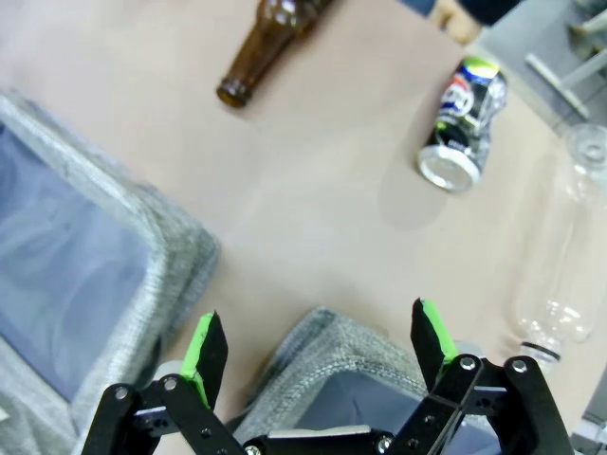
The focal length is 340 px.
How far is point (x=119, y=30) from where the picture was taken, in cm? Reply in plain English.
From where the picture was taken, point (x=119, y=30) is about 22.2 cm away.
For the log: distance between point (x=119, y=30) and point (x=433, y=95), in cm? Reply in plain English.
The distance of point (x=119, y=30) from point (x=433, y=95) is about 26.8 cm.
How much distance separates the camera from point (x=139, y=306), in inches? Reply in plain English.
Looking through the camera, point (x=139, y=306) is about 5.0 in away.
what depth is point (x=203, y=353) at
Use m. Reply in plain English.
Seen from the camera, point (x=203, y=353) lies at a depth of 0.111 m.
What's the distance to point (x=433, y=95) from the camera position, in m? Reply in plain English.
Relative to the camera, point (x=433, y=95) sits at a depth of 0.251 m.
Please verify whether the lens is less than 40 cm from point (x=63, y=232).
Yes
